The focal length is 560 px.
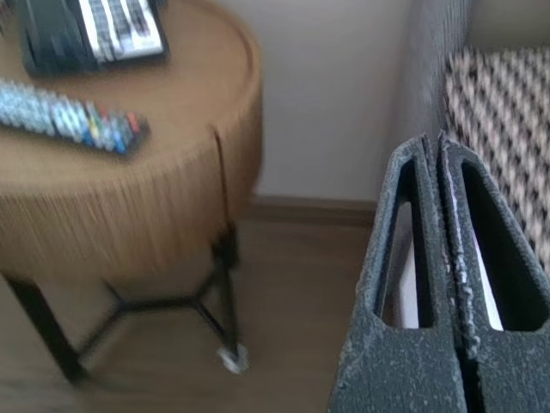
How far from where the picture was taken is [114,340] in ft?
3.547

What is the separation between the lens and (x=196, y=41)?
745mm

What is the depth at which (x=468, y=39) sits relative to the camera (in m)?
0.451

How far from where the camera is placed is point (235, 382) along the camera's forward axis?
101.8 centimetres

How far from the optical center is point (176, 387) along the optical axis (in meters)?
1.018

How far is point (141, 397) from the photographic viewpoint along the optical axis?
101.1cm

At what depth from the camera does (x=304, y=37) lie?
2.752ft

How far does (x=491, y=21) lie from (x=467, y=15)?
2.6 cm

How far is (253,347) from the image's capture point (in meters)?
1.060

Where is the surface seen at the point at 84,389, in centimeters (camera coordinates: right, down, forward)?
(-31.4, 30.8, 102.6)

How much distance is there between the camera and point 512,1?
0.426m

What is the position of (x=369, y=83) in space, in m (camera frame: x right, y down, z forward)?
(0.155, -0.200, 0.877)

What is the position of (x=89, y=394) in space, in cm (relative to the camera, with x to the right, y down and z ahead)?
(-30.4, 31.5, 101.9)
